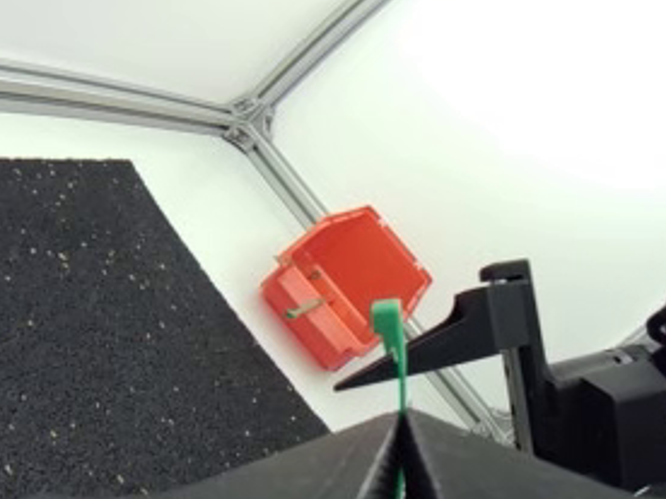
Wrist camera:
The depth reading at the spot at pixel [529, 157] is 80.8 cm.
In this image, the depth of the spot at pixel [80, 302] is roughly 39.2 cm.
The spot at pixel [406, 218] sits 88.2 cm from the camera.
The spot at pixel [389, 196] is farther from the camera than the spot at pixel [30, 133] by 39.8 cm.
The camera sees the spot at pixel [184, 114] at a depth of 76.2 cm.
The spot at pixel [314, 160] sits 92.6 cm from the camera.
